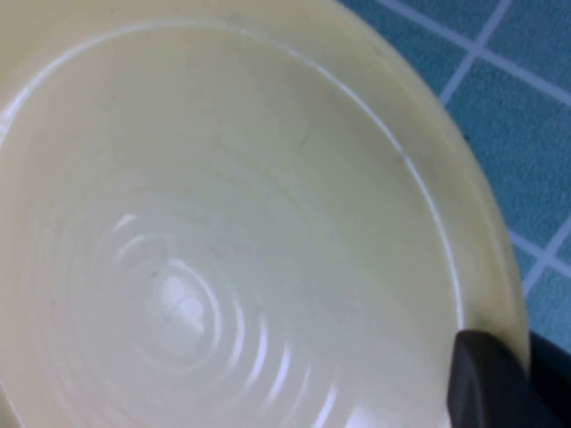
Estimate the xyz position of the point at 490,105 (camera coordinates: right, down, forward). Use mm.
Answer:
(63, -35, 162)

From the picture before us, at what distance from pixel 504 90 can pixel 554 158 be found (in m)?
0.025

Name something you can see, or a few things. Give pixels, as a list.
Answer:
- yellow plate (215, 224)

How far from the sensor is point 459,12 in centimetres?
16.3

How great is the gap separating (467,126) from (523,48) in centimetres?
2.7

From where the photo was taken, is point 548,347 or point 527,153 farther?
point 527,153

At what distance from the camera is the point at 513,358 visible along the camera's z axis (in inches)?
3.88

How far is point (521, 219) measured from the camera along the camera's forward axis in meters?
0.162

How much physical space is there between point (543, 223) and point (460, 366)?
2.90 inches

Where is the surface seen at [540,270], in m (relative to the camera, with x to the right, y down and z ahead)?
(0.078, 0.015, 0.161)

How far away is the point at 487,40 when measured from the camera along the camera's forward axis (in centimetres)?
16.2

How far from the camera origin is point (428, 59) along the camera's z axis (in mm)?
166

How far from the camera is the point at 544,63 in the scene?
0.158 metres

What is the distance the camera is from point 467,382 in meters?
0.100

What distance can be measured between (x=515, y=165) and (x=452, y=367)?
75 mm

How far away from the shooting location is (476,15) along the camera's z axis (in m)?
0.162

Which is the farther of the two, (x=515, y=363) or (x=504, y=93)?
(x=504, y=93)
